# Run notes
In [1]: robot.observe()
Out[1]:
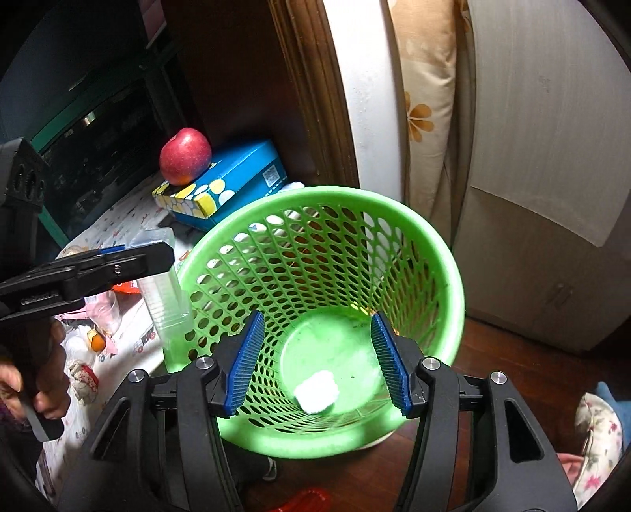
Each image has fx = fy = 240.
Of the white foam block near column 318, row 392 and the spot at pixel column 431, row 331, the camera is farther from the white foam block near column 318, row 392.
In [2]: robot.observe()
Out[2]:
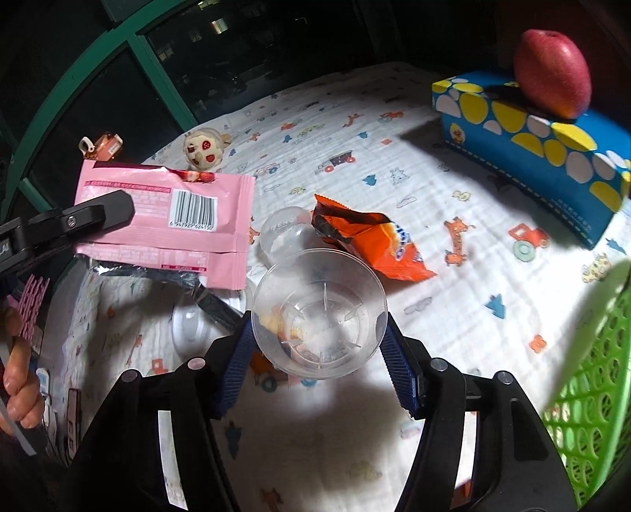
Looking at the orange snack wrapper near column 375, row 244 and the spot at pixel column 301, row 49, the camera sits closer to the orange snack wrapper near column 375, row 244.
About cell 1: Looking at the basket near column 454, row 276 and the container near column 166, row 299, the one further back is the basket.
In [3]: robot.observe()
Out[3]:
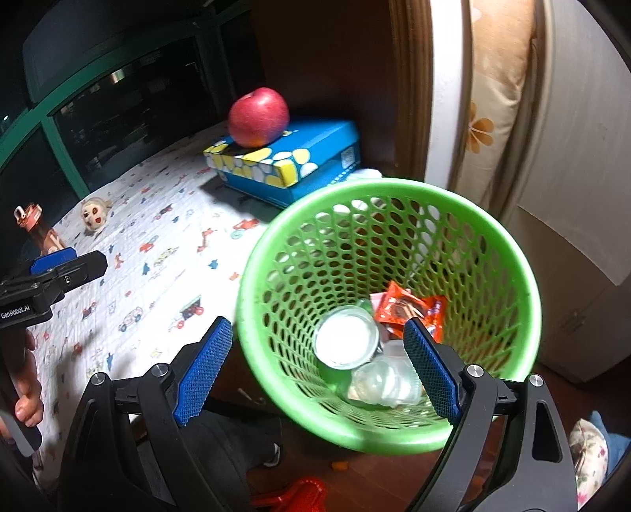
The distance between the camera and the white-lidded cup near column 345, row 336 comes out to 13.2 inches.
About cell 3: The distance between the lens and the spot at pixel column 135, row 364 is 8.2 inches.
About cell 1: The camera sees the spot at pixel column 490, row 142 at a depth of 12.8 inches.
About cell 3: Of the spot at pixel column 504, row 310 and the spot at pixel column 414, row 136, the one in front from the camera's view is the spot at pixel column 504, row 310.
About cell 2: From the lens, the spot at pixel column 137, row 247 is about 4.4 inches away.
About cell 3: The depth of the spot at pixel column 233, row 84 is 27.4 inches.
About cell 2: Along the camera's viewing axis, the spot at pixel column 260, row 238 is 10.2 inches out.
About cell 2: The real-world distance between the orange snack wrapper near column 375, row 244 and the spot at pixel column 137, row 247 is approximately 5.3 inches.
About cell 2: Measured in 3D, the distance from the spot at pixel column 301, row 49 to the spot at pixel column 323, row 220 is 25.0 inches.
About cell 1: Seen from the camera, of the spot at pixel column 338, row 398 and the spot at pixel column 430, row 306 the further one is the spot at pixel column 338, row 398.
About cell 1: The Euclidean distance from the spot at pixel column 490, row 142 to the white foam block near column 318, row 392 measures 20.2 inches.
